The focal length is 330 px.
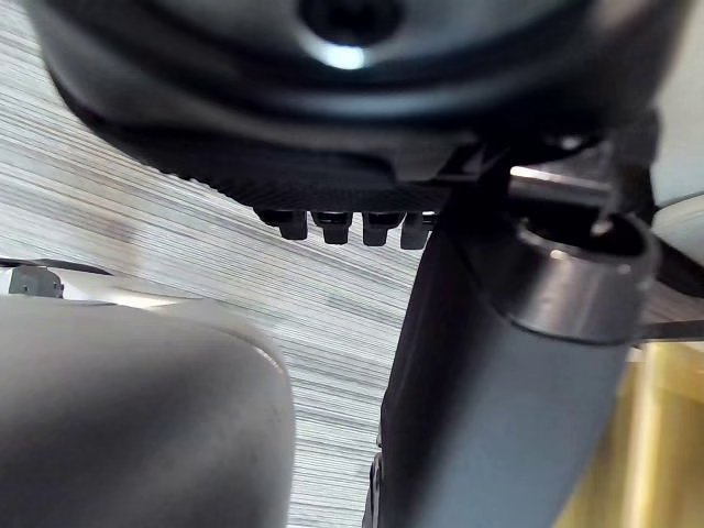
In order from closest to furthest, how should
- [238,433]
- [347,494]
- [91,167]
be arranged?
[238,433], [91,167], [347,494]

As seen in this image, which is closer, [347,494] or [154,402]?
[154,402]

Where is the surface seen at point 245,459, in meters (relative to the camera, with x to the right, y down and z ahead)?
(-0.060, 0.090, 0.165)

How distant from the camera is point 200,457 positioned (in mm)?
116

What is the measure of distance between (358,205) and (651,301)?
3.650 ft

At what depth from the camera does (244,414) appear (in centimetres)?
18.0

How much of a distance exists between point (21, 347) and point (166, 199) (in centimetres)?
46.1

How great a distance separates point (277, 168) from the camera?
0.173ft

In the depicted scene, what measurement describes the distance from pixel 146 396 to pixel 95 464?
38 mm

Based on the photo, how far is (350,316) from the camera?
58.3 cm

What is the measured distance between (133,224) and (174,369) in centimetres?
43.1

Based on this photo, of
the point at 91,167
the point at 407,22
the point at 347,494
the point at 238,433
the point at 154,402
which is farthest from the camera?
the point at 347,494

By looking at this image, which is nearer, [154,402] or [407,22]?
[407,22]

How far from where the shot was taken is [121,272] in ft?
1.511

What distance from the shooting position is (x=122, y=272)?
461 millimetres

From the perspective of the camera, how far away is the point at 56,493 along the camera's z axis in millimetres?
65

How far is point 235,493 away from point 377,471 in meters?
0.110

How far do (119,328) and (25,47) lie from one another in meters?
0.594

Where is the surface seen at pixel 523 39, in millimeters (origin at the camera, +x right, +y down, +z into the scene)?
(17, -27, 36)

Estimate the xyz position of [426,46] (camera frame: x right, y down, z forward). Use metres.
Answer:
(0.007, -0.026, 0.037)

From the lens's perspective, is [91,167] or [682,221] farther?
[682,221]

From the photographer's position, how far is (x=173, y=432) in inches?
4.26

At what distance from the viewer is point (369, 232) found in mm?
142
